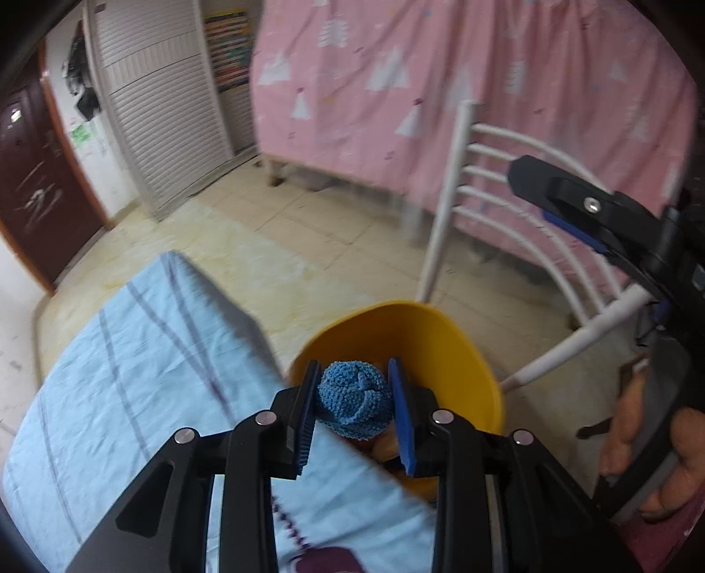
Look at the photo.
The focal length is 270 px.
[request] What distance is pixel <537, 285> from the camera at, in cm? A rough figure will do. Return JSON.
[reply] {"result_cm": 113}
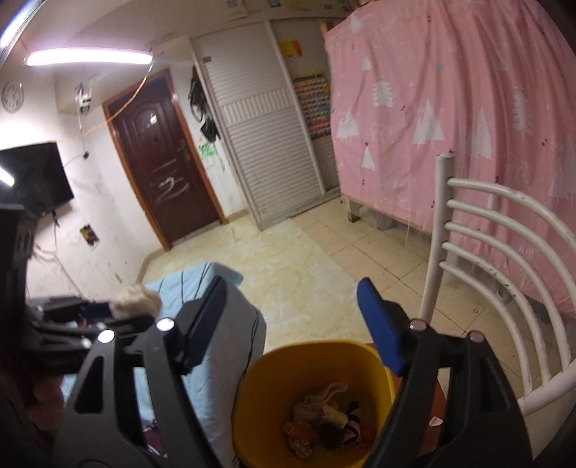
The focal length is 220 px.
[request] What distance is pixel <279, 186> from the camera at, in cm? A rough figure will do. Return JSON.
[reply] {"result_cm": 208}
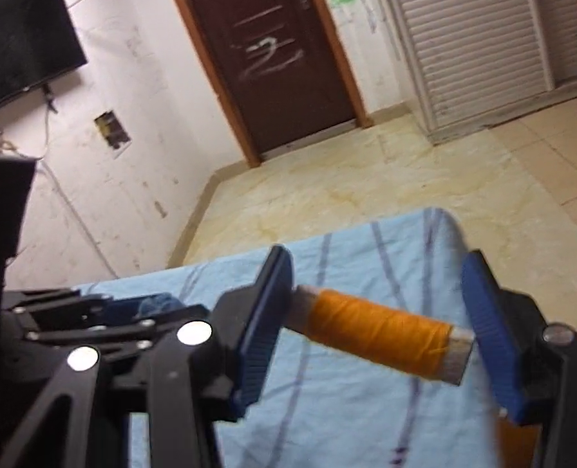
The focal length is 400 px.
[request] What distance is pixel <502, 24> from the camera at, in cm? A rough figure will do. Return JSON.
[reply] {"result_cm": 154}
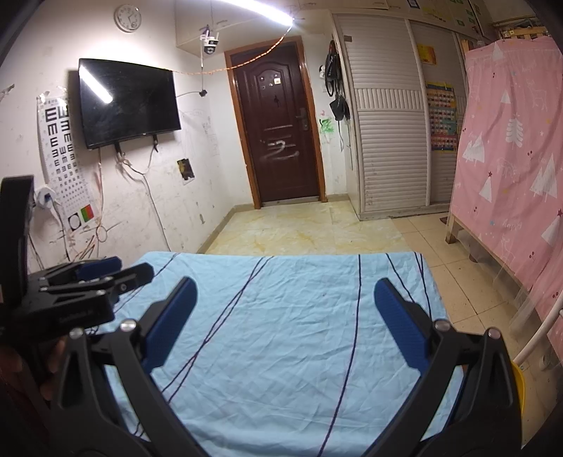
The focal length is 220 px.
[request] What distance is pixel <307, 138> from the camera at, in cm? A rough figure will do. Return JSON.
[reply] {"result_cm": 238}
